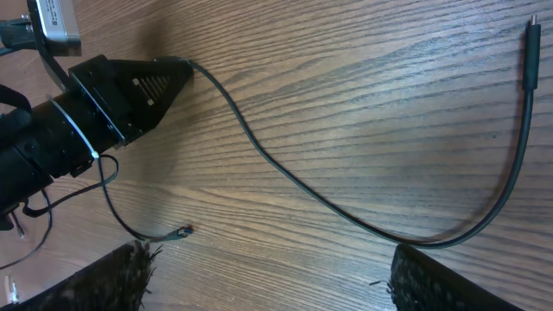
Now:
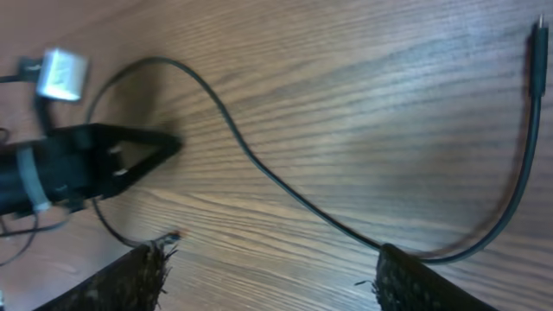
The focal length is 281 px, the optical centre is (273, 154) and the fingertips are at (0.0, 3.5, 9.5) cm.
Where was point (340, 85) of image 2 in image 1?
[346, 81]
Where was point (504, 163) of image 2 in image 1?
[501, 153]
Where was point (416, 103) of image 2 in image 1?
[418, 97]
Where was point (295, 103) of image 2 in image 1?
[302, 99]
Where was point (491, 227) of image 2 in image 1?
[486, 213]
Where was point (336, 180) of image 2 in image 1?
[343, 172]
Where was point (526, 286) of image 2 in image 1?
[524, 268]
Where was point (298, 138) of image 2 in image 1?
[306, 133]
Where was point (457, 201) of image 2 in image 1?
[457, 190]
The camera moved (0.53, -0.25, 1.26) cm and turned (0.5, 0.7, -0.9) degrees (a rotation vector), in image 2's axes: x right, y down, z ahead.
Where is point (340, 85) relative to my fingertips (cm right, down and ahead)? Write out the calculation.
In image 1: (346, 81)
Lens distortion: small
With the camera's turn undone = (346, 81) rotated by (-0.5, -0.7, 0.9) degrees = (343, 85)
Shift in x = 343 − 340 = 3 px, too small to triangulate
Depth by eye ≈ 20.8 cm
Right of the camera = (x − centre x) × depth / focal length = (340 − 273) × 20.8 / 281 = 5.0 cm
Down from the camera = (y − centre y) × depth / focal length = (85 − 154) × 20.8 / 281 = -5.1 cm
Offset = (right, down, depth) − fingertips = (5.0, -5.1, 20.8) − (0.0, 3.5, 9.5) = (5.0, -8.6, 11.3) cm
Between the fingers? no
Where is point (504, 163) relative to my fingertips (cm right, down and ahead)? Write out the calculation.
In image 1: (501, 153)
Lens distortion: small
With the camera's turn undone = (501, 153) rotated by (-0.5, -0.7, 0.9) degrees = (495, 159)
Shift in x = 495 − 504 = -9 px, too small to triangulate
Depth by eye ≈ 16.6 cm
Right of the camera ≈ 13.8 cm
Down from the camera ≈ 0.6 cm
Offset = (right, down, depth) − fingertips = (13.8, 0.6, 16.6) − (0.0, 3.5, 9.5) = (13.8, -2.9, 7.1) cm
Between the fingers? no
